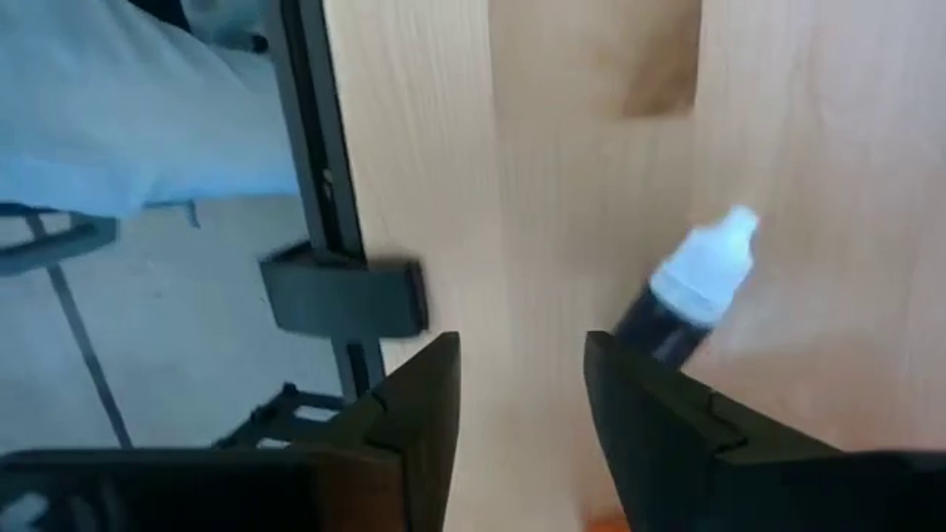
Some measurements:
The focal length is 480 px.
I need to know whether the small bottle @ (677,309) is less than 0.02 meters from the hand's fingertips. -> no
